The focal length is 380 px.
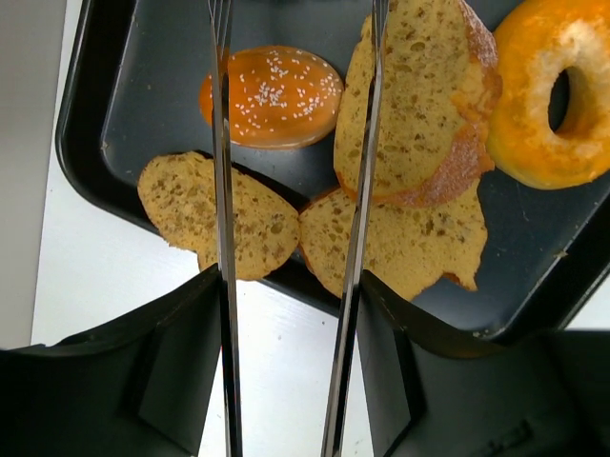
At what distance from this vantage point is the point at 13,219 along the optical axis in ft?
0.827

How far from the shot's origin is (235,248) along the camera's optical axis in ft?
0.722

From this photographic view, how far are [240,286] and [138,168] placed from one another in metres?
0.109

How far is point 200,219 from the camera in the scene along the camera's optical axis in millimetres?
226

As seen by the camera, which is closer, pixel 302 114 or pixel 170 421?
pixel 170 421

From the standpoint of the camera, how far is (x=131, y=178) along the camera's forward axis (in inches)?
10.16

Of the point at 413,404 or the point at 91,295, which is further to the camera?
the point at 91,295

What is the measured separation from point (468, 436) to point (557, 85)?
0.219 m

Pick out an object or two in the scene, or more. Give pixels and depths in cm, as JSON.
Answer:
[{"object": "black tray", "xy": [144, 86], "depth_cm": 23.9}]

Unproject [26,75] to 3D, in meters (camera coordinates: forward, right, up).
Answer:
(0.222, -0.167, 0.094)

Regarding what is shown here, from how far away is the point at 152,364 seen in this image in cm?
8.0

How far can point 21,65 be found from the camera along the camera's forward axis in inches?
8.54

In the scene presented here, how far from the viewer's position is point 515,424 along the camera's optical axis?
41 millimetres

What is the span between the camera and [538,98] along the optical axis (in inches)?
7.11

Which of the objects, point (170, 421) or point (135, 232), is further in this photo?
point (135, 232)

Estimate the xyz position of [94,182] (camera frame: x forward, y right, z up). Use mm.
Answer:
(248, -140, 33)

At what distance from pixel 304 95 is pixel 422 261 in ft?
0.390

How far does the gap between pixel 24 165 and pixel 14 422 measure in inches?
10.04
